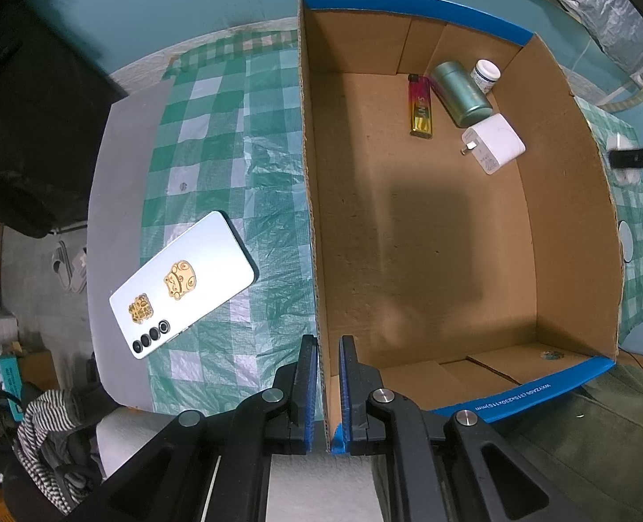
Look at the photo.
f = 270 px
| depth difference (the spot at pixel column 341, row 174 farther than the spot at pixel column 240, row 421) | 16.3 cm |
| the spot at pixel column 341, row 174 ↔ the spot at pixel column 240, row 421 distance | 20.6 cm |
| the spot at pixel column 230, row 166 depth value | 23.3 cm |
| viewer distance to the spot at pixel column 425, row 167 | 22.6 cm |
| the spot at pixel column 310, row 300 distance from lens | 22.1 cm |
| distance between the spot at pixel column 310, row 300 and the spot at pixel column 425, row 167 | 15.8 cm |
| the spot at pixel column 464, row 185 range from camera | 22.4 cm |
